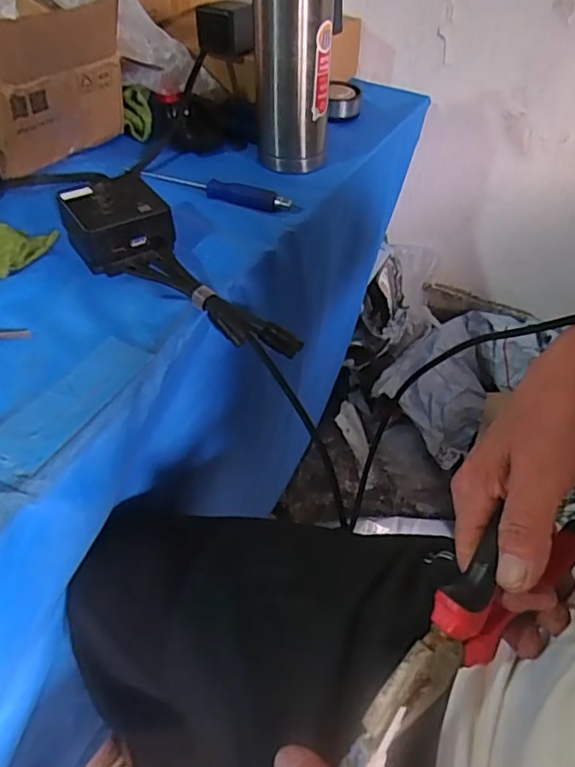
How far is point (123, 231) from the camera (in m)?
0.48
